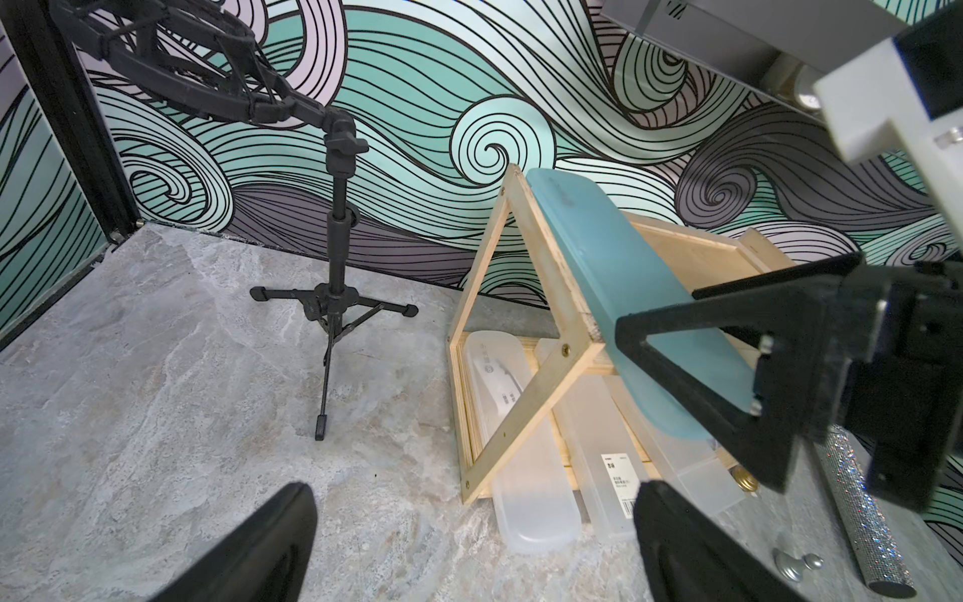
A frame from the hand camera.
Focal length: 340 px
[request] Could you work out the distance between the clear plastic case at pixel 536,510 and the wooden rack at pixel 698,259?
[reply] 0.266 m
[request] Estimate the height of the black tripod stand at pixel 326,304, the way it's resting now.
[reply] 0.232 m
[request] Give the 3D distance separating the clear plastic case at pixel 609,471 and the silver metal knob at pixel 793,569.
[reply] 0.251 m
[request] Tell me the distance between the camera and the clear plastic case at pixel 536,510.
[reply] 0.291 m
